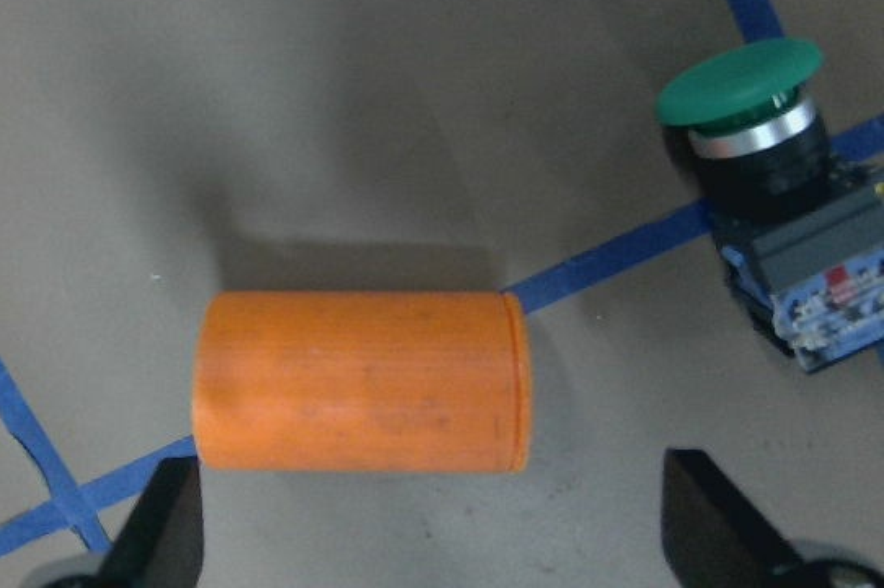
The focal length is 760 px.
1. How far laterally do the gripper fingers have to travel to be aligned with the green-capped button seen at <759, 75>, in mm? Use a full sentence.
To be in line with the green-capped button seen at <759, 75>, the fingertips should slide 79 millimeters to the right.
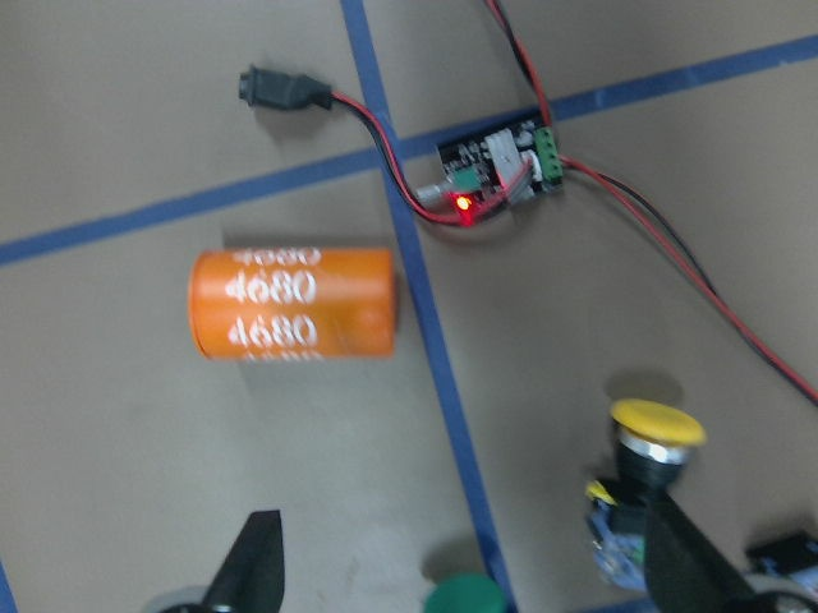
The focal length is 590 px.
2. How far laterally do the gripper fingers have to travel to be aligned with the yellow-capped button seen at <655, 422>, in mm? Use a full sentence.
To be in line with the yellow-capped button seen at <655, 422>, the fingertips should slide 91 millimeters to the right.
